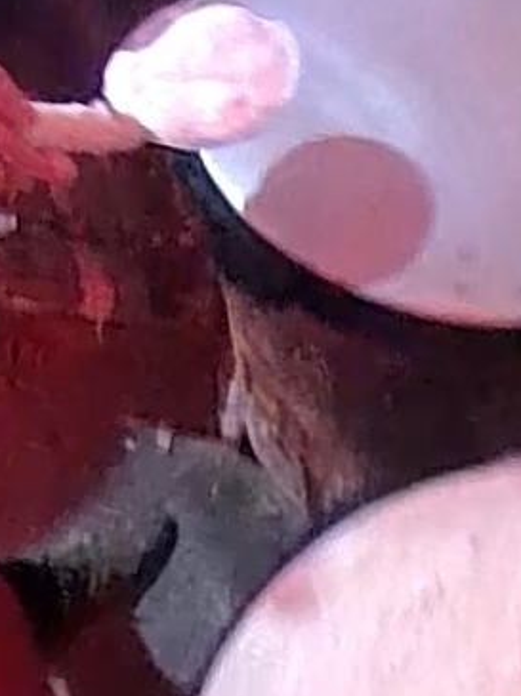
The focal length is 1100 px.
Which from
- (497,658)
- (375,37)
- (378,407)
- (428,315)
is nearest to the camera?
(497,658)

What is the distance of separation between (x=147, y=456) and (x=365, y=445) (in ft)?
1.984

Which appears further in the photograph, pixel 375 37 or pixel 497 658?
pixel 375 37

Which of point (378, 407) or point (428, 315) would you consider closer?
point (428, 315)

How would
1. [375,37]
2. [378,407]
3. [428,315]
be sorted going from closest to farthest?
[428,315]
[375,37]
[378,407]

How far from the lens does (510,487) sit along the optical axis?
55.8 centimetres

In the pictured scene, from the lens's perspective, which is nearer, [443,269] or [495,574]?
[495,574]

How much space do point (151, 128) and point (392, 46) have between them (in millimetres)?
214

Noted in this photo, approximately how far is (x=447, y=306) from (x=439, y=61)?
16.7cm

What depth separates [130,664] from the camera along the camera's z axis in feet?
4.232

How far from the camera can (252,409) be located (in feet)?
3.044

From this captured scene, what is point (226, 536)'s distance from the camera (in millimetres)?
1363

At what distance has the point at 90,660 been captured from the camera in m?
1.286

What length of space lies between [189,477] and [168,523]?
63mm

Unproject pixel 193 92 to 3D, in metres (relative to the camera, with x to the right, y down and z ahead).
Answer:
(-0.034, -0.129, 0.545)

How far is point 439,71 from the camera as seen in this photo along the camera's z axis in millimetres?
673

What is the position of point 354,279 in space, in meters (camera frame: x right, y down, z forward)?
(0.052, -0.039, 0.621)

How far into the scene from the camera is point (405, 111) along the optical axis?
66.1 centimetres

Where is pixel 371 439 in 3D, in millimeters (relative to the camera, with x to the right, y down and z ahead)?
(81, 67, 815)

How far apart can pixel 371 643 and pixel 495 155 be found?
0.288 meters

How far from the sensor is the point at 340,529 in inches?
21.99

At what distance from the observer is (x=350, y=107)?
0.664 meters

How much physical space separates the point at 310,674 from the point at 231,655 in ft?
0.126
